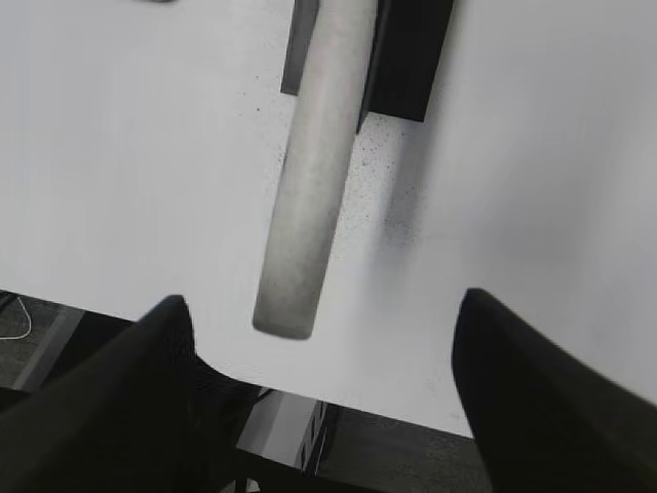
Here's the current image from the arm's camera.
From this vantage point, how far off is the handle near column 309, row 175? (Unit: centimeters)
~13.7 cm
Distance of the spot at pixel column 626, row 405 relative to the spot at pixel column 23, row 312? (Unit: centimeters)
~127.0 cm
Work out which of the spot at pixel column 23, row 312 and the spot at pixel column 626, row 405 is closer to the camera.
the spot at pixel column 626, row 405
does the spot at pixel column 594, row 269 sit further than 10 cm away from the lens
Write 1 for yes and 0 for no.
1
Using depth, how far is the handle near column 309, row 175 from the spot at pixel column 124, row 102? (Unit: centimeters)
~19.6 cm
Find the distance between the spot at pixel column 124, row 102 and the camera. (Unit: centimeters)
~28.8 cm
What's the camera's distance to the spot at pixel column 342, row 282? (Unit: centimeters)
~30.7 cm
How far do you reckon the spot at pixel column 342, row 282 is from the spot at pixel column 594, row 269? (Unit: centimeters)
~14.4 cm
